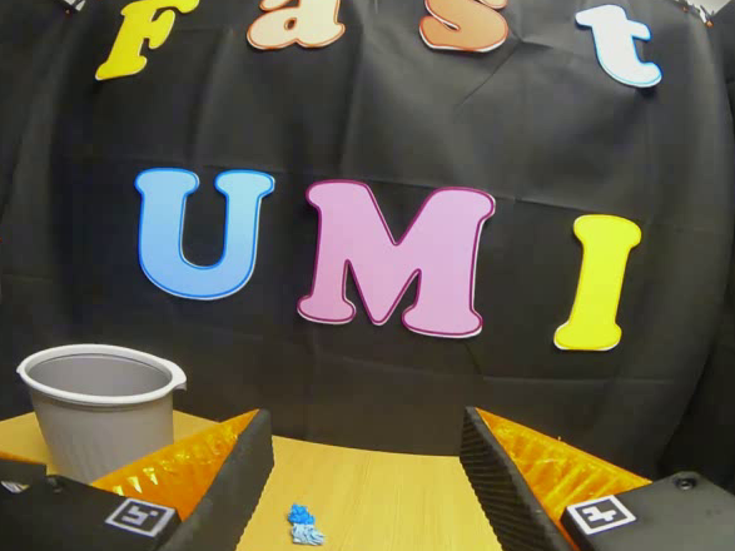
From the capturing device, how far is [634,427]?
66.2cm

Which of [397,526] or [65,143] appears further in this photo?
[65,143]

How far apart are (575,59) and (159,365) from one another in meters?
1.001

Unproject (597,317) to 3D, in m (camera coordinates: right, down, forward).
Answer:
(0.431, 0.097, 0.660)

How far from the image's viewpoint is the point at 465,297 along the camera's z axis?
67.9cm

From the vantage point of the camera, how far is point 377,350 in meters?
0.709

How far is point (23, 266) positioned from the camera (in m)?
0.765

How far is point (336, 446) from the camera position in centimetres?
71.6

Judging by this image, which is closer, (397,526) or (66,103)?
(397,526)

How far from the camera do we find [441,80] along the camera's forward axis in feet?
2.246

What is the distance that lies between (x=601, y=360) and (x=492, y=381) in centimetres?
22.4

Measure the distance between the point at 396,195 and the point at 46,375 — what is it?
656 millimetres

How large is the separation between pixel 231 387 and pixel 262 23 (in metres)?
0.913

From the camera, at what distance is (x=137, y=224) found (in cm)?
74.8

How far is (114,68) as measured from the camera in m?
0.748

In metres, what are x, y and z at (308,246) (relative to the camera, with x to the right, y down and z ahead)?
(-0.107, -0.060, 0.718)

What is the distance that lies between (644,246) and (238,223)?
0.792 metres

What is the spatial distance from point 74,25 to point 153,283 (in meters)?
1.050

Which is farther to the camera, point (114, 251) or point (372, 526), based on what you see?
point (114, 251)

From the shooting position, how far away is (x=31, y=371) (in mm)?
367

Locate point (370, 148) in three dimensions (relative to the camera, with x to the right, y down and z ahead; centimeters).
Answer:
(0.6, -26.2, 69.6)
